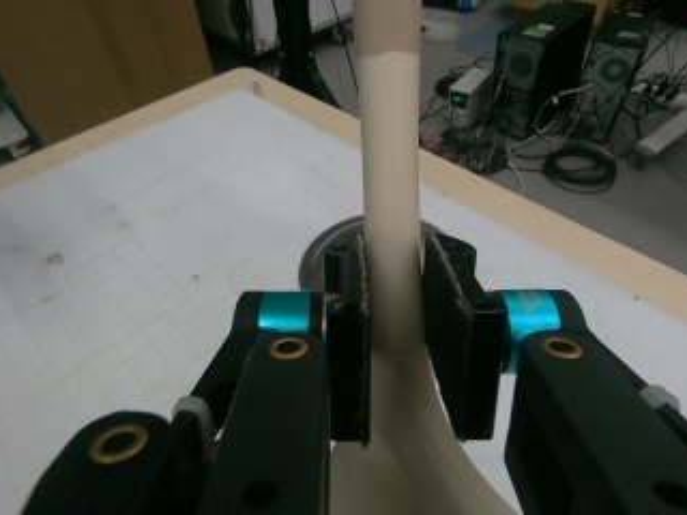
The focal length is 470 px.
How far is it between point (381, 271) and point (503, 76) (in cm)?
171.1

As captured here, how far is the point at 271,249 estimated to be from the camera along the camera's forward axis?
0.45 meters

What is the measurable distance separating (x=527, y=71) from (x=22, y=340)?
1590mm

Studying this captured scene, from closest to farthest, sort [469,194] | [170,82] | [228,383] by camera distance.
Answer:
[228,383] < [469,194] < [170,82]

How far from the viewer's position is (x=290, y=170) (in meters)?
0.54

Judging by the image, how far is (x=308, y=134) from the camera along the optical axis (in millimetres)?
597

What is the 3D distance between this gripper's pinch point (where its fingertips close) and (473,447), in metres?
0.24

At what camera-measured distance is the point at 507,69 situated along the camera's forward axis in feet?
5.16

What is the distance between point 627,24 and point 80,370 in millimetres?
1820

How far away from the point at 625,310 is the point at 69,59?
1.93 metres

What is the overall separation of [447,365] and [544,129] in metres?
1.78

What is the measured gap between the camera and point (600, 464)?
0.05 metres

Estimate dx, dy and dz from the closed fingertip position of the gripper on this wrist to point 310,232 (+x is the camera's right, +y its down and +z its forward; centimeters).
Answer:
(-4.3, -3.1, 35.1)

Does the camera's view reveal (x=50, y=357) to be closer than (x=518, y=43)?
Yes

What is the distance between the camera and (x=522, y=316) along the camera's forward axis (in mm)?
78

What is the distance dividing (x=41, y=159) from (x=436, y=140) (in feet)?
4.48

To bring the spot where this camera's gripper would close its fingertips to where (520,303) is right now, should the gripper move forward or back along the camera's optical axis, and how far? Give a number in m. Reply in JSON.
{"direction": "back", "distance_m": 0.032}

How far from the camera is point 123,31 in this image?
1.72 meters

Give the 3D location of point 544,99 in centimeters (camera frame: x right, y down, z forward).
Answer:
(69.9, -54.9, 161.1)

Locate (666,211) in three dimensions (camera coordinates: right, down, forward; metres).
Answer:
(0.962, -0.137, 1.370)

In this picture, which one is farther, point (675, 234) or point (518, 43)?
point (518, 43)

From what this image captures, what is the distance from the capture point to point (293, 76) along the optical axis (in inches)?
57.13

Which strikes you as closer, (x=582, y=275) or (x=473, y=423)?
(x=473, y=423)

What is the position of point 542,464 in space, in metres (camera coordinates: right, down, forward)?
(0.027, 0.028, 0.063)

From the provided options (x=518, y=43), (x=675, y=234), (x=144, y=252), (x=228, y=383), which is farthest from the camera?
(x=518, y=43)

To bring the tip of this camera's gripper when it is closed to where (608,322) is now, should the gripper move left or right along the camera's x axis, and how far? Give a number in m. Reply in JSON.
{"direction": "right", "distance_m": 0.198}

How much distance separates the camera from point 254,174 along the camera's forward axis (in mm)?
542
